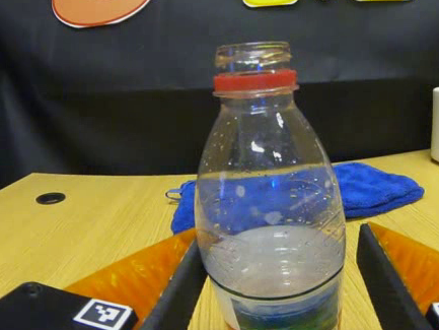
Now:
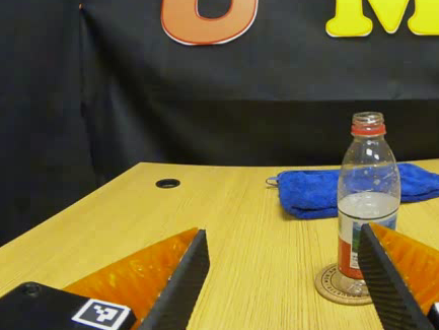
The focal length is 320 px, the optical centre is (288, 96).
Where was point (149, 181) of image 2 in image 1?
[30, 196]
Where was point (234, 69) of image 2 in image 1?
[131, 53]
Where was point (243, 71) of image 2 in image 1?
[140, 55]
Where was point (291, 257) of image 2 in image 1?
hidden
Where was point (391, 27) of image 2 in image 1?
out of view
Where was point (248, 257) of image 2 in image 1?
hidden
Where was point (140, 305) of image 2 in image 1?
on the gripper
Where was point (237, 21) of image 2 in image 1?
out of view
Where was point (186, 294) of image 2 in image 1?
on the gripper
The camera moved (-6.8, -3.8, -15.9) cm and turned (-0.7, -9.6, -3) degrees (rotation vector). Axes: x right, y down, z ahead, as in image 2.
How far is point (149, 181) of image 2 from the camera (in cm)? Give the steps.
In image 1: (30, 196)
Lens distortion: too large to triangulate
Estimated depth ~ 60.6 cm
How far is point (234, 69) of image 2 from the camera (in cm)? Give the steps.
In image 1: (131, 53)
Lens distortion: too large to triangulate
Estimated depth ~ 73.5 cm
